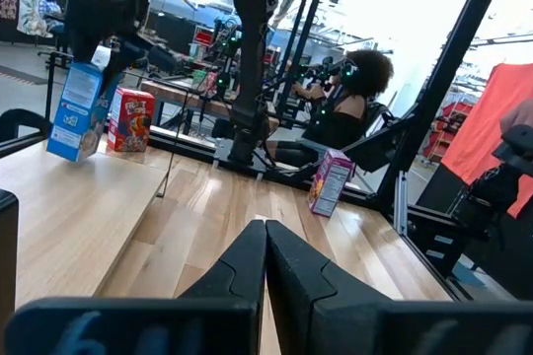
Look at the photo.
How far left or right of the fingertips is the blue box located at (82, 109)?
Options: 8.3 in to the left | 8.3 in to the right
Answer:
8.3 in to the left
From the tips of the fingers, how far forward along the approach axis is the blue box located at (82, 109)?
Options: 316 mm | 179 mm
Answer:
316 mm
